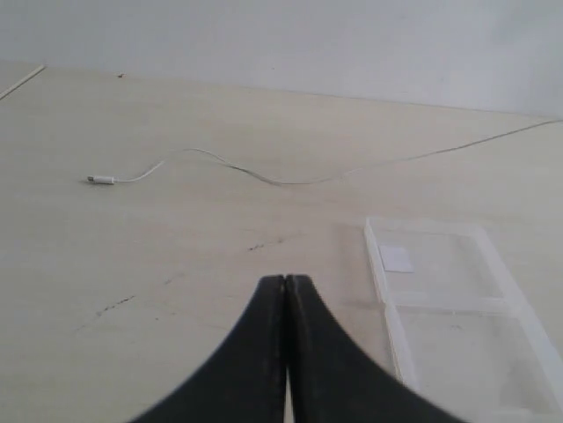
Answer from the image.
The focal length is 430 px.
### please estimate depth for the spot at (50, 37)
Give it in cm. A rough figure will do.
66 cm

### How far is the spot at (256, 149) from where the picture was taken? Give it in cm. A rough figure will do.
53 cm

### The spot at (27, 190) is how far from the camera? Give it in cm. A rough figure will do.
43 cm

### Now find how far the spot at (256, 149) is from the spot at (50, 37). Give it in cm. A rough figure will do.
38 cm

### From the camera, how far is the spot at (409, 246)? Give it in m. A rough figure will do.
0.41 m

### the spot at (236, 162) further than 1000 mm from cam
no

